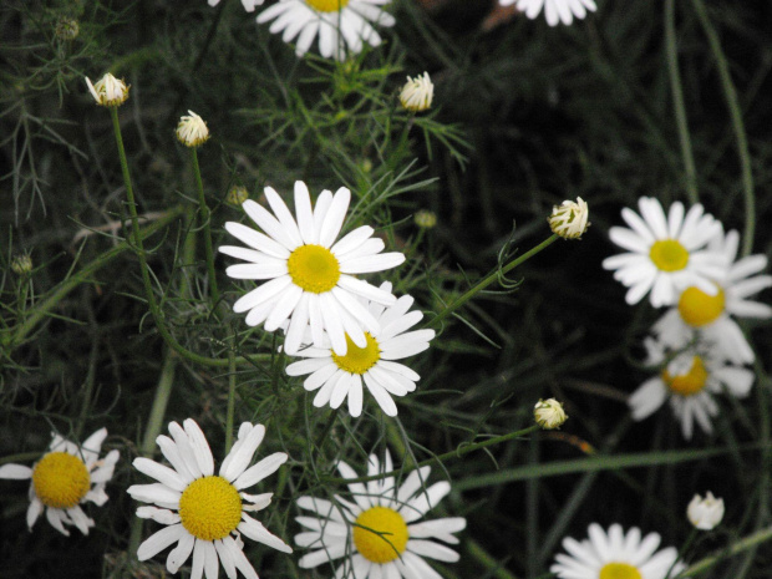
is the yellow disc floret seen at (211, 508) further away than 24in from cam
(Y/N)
N
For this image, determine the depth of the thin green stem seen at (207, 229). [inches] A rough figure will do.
11
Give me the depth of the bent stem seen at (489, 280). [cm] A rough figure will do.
29
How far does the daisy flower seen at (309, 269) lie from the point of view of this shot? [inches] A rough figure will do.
11
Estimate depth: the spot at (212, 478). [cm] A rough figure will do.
29
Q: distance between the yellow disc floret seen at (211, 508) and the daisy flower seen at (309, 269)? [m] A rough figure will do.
0.06
